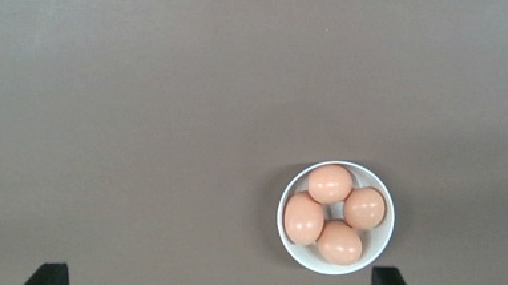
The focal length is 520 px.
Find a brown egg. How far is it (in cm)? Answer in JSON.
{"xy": [339, 244], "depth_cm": 51.8}
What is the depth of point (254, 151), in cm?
56.5
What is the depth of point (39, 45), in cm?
55.6
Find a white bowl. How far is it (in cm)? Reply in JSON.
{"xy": [375, 240], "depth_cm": 53.7}
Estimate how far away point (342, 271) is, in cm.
52.8
